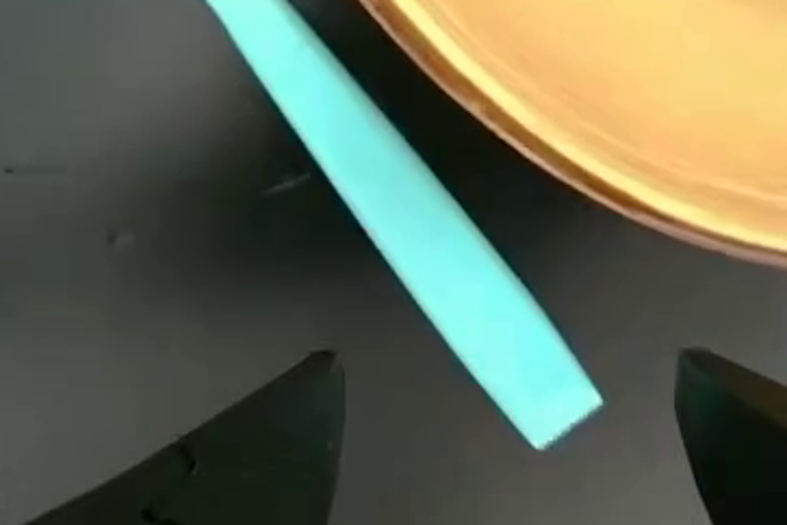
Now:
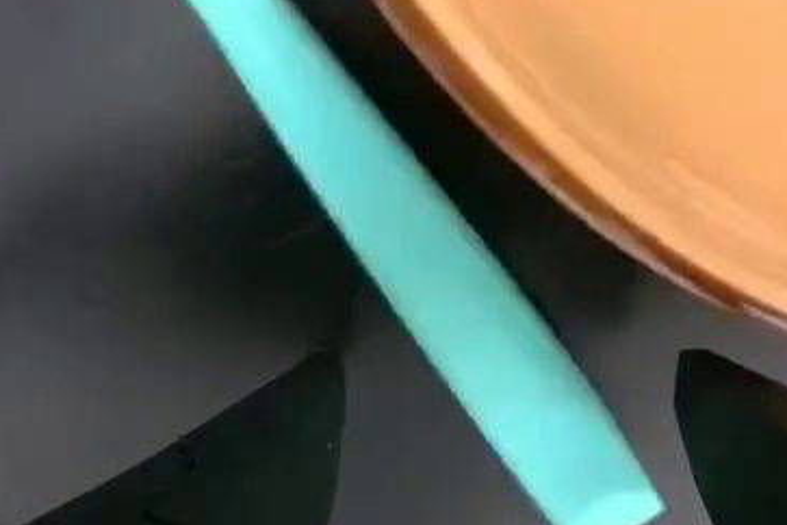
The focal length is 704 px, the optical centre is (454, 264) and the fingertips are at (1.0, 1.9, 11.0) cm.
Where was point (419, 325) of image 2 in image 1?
[398, 255]
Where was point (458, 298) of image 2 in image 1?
[431, 238]
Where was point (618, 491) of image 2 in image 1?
[565, 388]
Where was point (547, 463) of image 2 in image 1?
[505, 367]
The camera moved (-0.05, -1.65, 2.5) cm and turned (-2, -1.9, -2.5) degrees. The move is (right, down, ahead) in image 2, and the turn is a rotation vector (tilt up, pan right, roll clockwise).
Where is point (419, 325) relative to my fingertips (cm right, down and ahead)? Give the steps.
Match in image 1: (398, 255)
Lens distortion: small
With the camera's turn undone = (398, 255) rotated by (2, 1.9, 2.5) degrees = (422, 229)
Parallax in y = 229 - 325 = -96 px
Pixels from centre = 229 - 264 = -35 px
Depth = (focal length * move down - pixels from centre * move ahead) / parallax = (704 * (-1.65) - (-35) * 2.5) / (-96) = (-1161.6 - (-87.5)) / (-96) = -1074.1 / (-96) = 11.2 cm
Right of the camera = (x - centre x) * depth / focal length = (419 - 454) * 11.2 / 704 = -0.6 cm
Down from the camera = (y - centre y) * depth / focal length = (325 - 264) * 11.2 / 704 = 1.0 cm
From the fingertips = (right, down, depth) - fingertips = (-0.6, 1.0, 11.2) - (1.0, 1.9, 11.0) = (-1.6, -0.9, 0.2) cm
Between the fingers? yes
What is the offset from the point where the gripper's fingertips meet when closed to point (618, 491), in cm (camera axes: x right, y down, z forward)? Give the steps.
Match in image 1: (565, 388)
Lens distortion: small
With the camera's turn undone = (565, 388) rotated by (2, 1.9, 2.5) degrees = (583, 369)
Parallax in y = 369 - 491 = -122 px
Pixels from centre = 369 - 264 = 105 px
Depth = (focal length * move down - pixels from centre * move ahead) / parallax = (704 * (-1.65) - 105 * 2.5) / (-122) = (-1161.6 - 262.5) / (-122) = -1424.1 / (-122) = 11.7 cm
Right of the camera = (x - centre x) * depth / focal length = (618 - 454) * 11.7 / 704 = 2.7 cm
Down from the camera = (y - centre y) * depth / focal length = (491 - 264) * 11.7 / 704 = 3.8 cm
From the fingertips = (right, down, depth) - fingertips = (2.7, 3.8, 11.7) - (1.0, 1.9, 11.0) = (1.7, 1.9, 0.7) cm
Between the fingers? no
